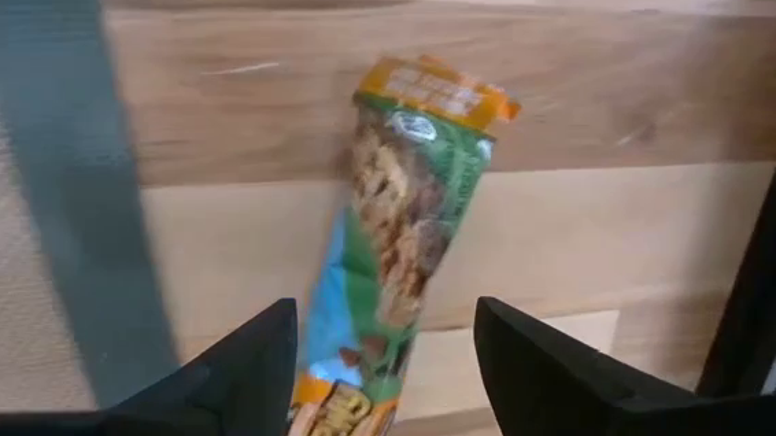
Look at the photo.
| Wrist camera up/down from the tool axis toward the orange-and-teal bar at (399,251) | Up. |
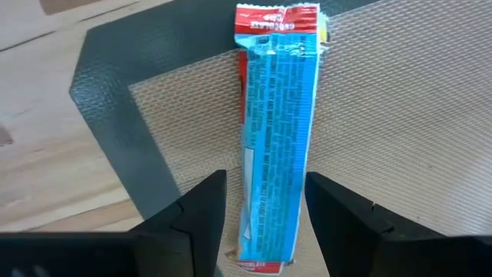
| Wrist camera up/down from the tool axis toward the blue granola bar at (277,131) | Up. |
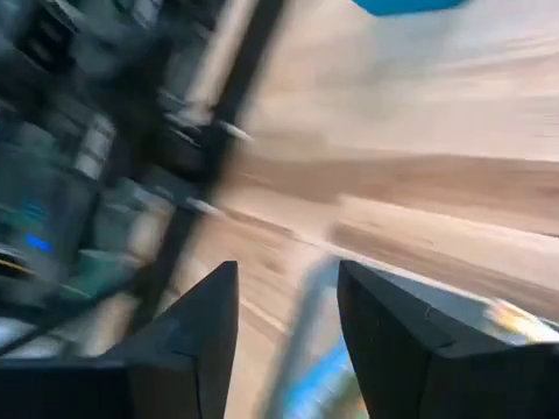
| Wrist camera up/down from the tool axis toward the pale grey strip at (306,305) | Down. |
